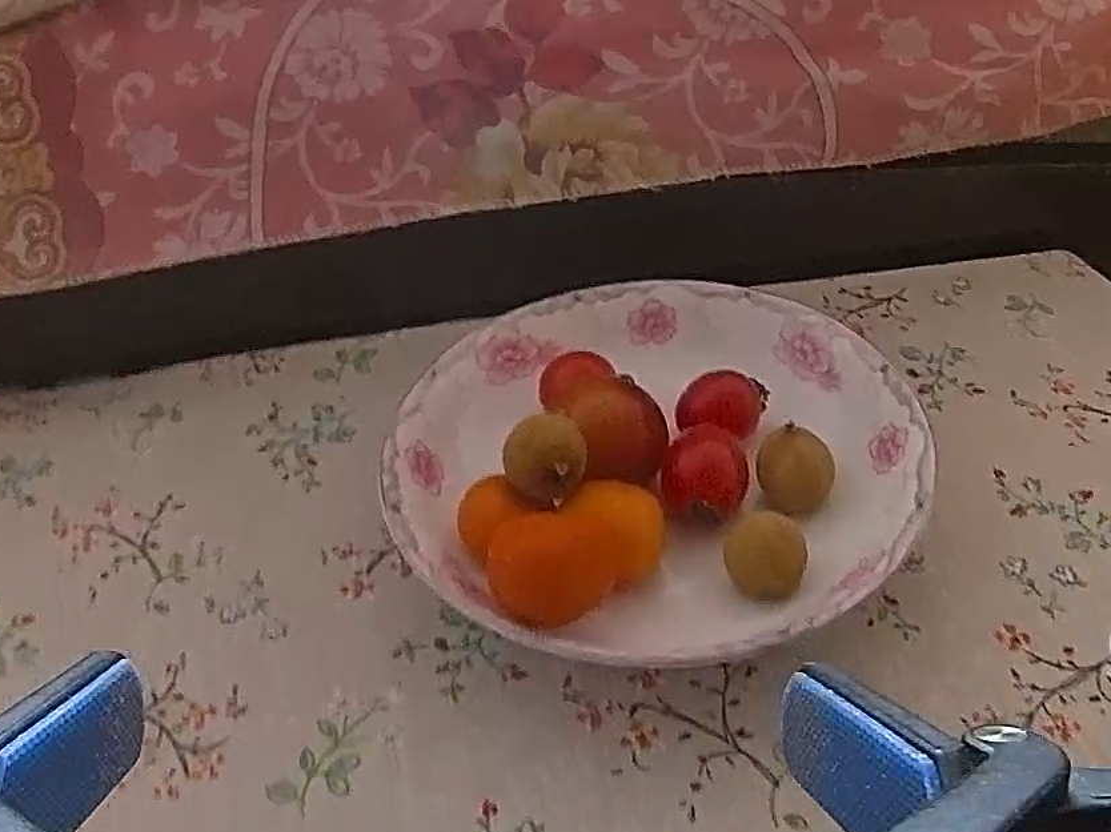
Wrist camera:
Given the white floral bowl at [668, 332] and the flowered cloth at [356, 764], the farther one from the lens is the white floral bowl.
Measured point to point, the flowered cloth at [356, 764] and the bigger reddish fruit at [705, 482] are 138 mm apart.
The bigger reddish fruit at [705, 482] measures 29 mm across.
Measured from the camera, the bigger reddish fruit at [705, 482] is 309 mm away.
